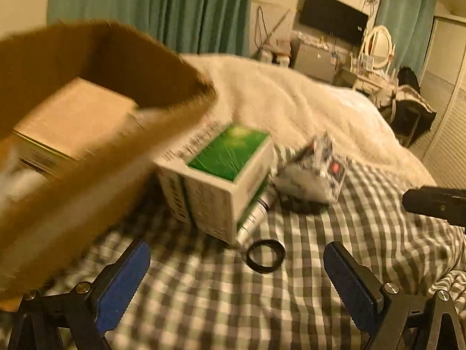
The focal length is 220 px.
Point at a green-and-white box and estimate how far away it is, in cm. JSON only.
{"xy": [223, 172], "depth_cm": 17.0}
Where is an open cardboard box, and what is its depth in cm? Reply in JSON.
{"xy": [68, 186], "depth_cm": 9.2}
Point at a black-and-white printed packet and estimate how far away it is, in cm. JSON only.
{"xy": [315, 176], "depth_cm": 22.8}
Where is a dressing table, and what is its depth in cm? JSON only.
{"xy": [375, 56], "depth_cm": 172.5}
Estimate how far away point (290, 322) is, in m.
0.149
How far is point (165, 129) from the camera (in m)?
0.152
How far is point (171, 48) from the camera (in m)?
1.981
